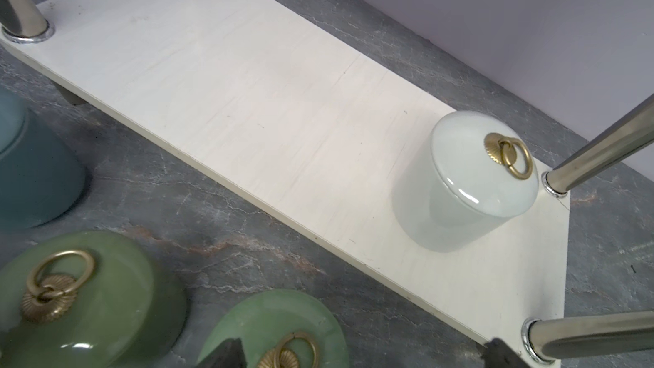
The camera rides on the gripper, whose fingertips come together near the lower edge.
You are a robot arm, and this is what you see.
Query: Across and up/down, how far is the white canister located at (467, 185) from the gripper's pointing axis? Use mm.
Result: Right 60mm, up 23mm.
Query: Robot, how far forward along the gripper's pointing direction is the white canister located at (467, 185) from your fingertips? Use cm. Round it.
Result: 8cm.
